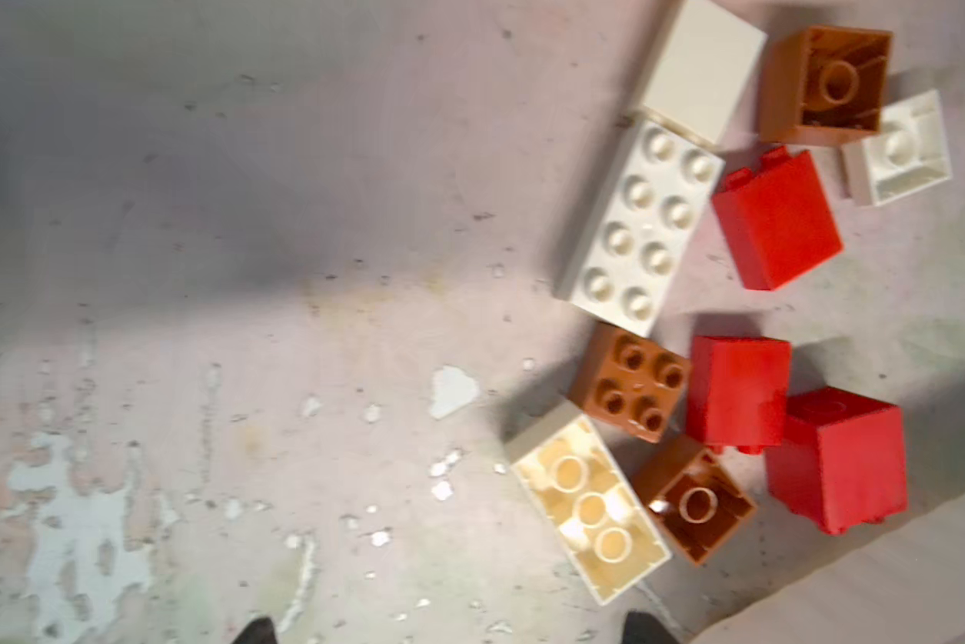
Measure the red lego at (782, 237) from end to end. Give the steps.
Actual span: about 4.0 cm
Edges: (758, 172), (797, 276)
Span in the image = sqrt((797 - 758)^2 + (276 - 172)^2) = 111 px
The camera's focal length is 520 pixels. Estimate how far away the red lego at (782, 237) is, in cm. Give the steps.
Depth = focal length * actual span / span in the image = 520 * 4.0 / 111 = 18.7 cm
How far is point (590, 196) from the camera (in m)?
0.20
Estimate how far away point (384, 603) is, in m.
0.21
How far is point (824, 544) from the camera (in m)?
0.23
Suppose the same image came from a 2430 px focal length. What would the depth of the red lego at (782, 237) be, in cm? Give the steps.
Depth = focal length * actual span / span in the image = 2430 * 4.0 / 111 = 87.6 cm
